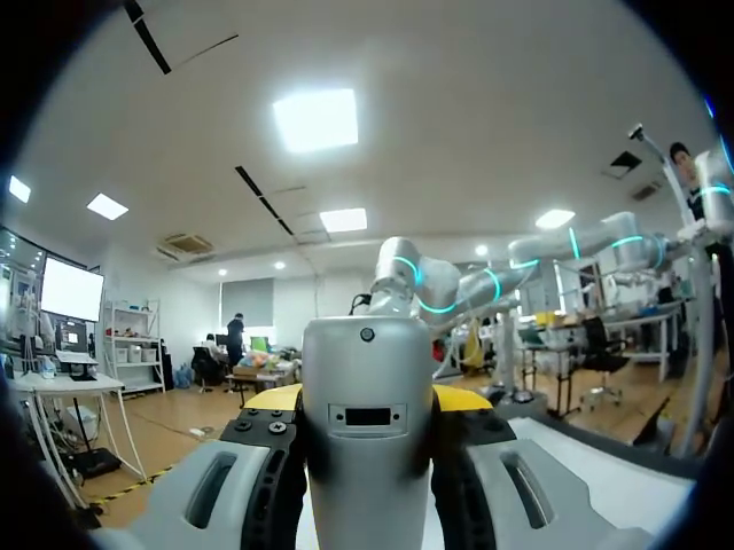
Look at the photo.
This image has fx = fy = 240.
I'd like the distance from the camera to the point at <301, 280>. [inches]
193.4 in.
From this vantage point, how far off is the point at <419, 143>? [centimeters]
194.6 cm.
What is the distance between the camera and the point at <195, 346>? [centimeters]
414.7 cm.
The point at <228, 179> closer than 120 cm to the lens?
No.
